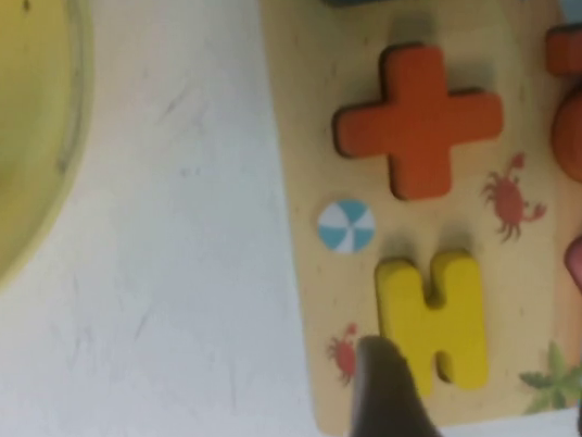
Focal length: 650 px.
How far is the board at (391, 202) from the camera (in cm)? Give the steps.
Actual size ≈ 6.6 cm
Endpoints: (290, 216), (569, 179)
Size in the image = √((569 - 290)² + (216 - 179)²) = 281 px
Distance = focal length × actual size / size in the image = 650 × 6.6 / 281 = 15.3 cm
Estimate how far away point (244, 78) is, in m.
0.150
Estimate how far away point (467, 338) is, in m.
0.155
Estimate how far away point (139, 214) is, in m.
0.156
